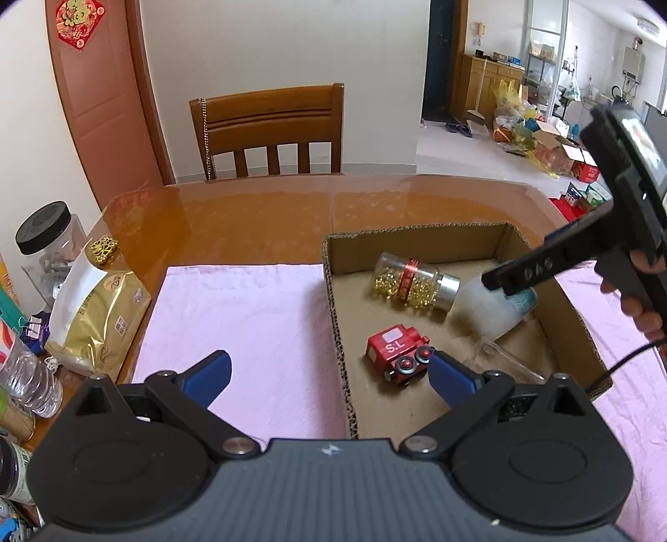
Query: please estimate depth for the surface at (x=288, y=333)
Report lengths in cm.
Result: About 33.0 cm.
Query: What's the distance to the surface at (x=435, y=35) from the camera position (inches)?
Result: About 107.3 in.
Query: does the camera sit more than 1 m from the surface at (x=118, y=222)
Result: No.
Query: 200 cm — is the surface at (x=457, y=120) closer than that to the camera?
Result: No.
